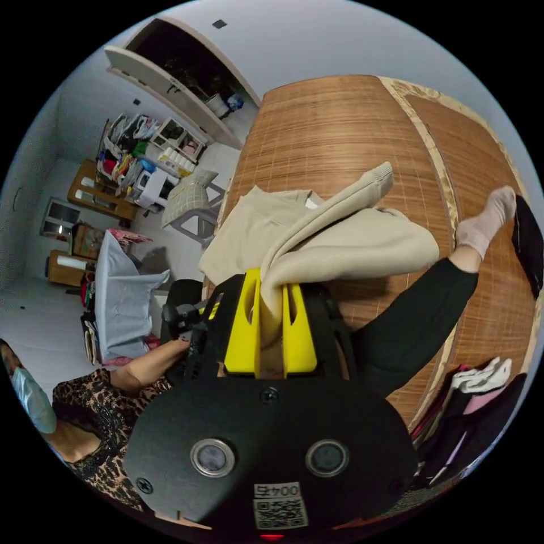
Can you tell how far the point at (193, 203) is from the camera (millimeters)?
Looks like 766 millimeters.
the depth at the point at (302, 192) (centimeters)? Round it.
41 centimeters, roughly.
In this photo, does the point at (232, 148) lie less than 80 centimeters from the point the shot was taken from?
no
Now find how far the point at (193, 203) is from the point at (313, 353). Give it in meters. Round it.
My estimate is 0.95 meters.
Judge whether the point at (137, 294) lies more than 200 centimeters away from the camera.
no
